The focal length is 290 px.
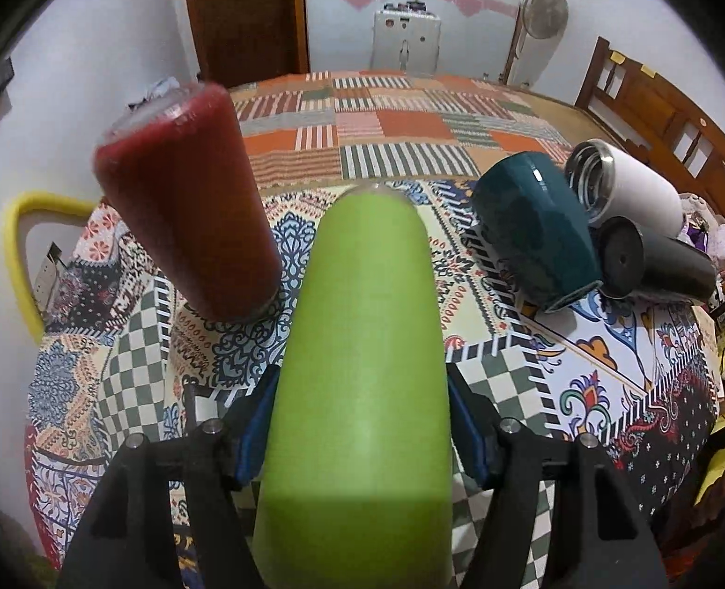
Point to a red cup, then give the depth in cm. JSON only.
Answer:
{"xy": [183, 200], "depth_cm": 7.9}

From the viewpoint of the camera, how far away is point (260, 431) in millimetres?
80

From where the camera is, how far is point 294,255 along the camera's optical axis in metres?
0.19

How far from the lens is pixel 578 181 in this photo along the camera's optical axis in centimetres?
19.4

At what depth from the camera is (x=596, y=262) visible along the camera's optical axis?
12.3 cm

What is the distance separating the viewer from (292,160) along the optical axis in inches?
21.54

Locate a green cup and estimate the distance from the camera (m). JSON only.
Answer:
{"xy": [362, 368], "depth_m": 0.081}

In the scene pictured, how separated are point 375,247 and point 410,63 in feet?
5.55

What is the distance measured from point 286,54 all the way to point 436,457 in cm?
267.6

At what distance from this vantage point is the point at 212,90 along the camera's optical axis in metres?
0.07

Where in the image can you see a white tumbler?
(629, 186)

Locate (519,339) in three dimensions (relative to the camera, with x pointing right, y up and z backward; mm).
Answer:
(95, -27, -155)

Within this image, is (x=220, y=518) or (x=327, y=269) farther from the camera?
(x=327, y=269)

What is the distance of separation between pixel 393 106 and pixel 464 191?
0.66 meters

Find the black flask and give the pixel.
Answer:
(653, 261)

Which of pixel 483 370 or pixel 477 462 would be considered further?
pixel 483 370

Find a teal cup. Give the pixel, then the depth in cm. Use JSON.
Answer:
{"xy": [536, 228], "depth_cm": 13.7}

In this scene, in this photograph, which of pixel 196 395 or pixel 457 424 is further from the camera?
pixel 196 395

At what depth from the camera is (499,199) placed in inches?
5.99

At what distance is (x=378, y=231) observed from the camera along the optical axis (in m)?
0.11

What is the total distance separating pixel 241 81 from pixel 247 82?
0.188 feet

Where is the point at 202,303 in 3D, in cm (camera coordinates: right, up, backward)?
(-7.9, -0.4, -12.6)
